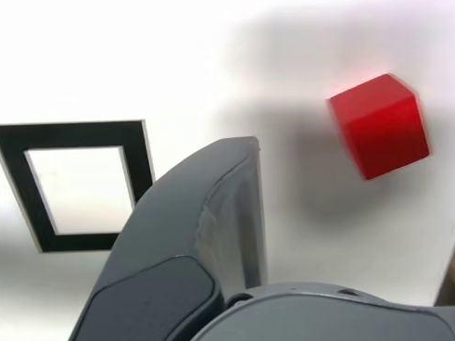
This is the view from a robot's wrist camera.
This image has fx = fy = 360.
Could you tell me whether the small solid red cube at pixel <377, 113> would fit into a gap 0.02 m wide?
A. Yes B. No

B

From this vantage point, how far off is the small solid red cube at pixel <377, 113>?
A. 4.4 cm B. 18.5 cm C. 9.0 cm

B

